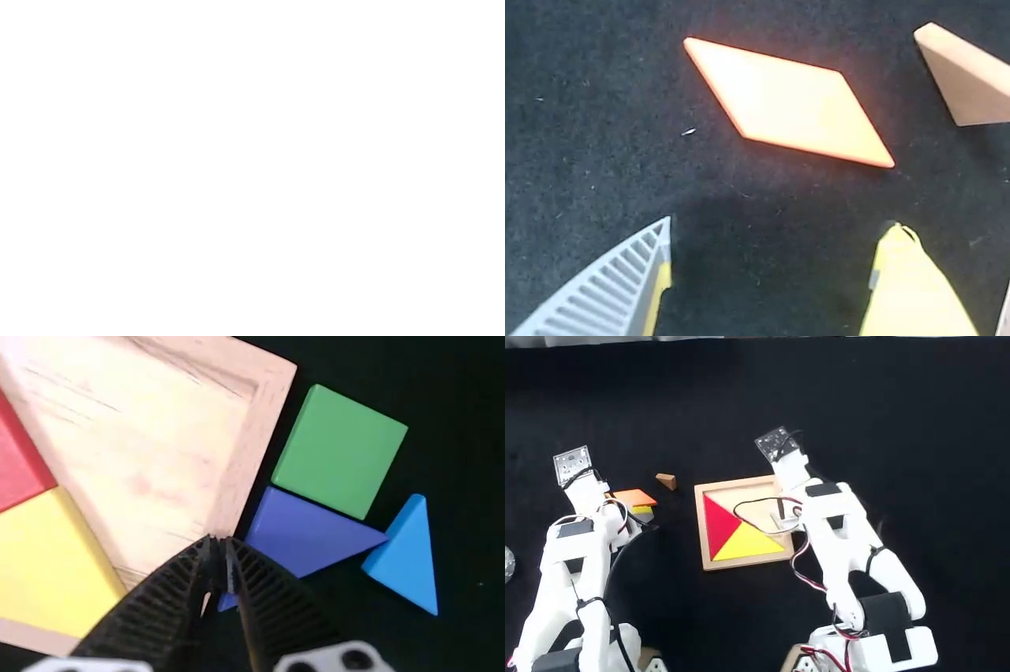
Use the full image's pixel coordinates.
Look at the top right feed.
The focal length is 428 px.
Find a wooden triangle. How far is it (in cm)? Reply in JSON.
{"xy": [972, 87], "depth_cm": 12.6}
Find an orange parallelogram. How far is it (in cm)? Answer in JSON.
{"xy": [787, 103], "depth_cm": 13.4}
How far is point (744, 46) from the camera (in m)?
0.14
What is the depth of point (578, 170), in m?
0.14
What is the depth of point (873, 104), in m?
0.14
